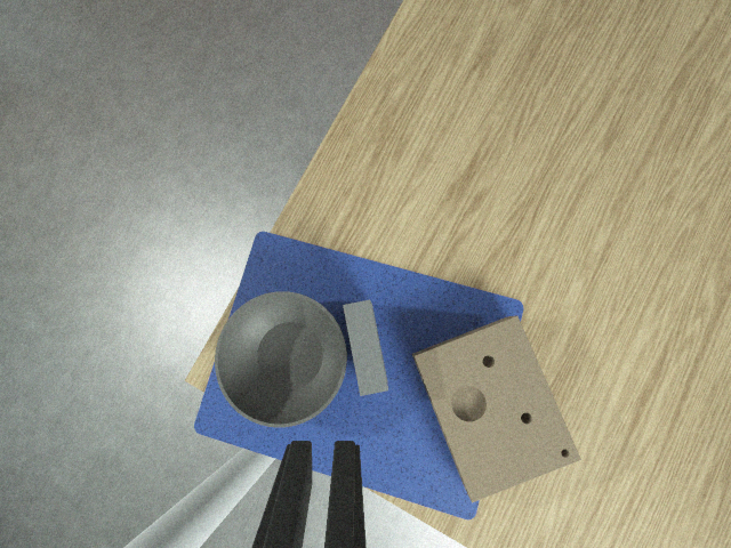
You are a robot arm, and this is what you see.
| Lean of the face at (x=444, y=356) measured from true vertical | 90 deg |
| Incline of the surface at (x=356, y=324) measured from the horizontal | 0 deg |
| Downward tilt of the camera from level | 81 deg |
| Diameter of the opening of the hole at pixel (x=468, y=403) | 4 cm |
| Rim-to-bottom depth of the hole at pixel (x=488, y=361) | 2 cm |
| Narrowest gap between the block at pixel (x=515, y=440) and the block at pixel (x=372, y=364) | 4 cm |
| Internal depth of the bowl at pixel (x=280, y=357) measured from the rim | 5 cm |
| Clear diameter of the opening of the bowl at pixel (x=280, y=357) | 16 cm |
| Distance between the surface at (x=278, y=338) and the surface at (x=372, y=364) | 15 cm |
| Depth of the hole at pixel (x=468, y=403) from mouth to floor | 1 cm |
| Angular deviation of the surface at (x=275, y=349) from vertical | 90 deg |
